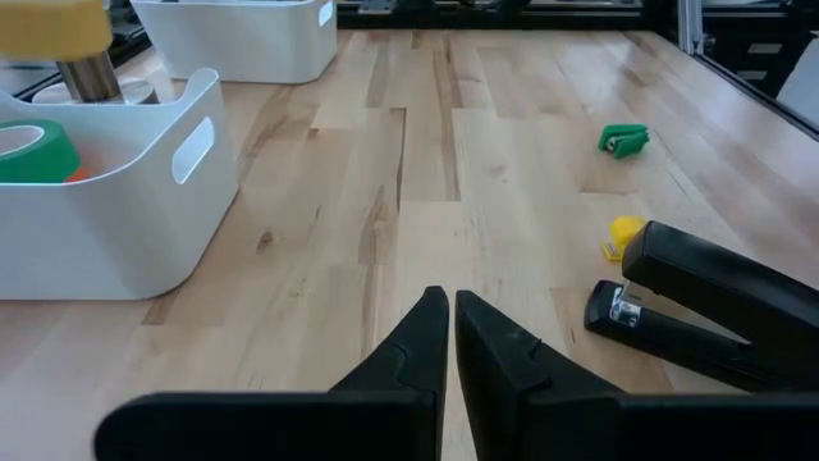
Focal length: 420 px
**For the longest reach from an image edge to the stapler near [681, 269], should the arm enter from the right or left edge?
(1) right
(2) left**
2

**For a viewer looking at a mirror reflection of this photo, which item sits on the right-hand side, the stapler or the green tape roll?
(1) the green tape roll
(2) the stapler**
1

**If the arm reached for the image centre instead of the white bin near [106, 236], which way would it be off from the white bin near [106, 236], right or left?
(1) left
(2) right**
2

